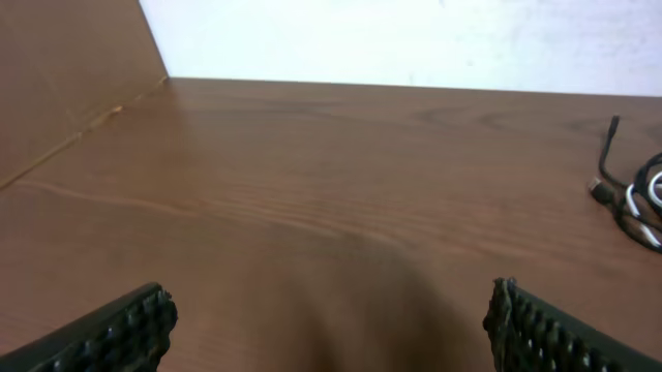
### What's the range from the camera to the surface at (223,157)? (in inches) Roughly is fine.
18

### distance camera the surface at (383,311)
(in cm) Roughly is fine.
27

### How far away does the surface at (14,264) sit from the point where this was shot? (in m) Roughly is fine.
0.34

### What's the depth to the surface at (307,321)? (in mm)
270

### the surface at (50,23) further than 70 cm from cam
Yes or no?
no

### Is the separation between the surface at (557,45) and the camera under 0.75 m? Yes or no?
yes

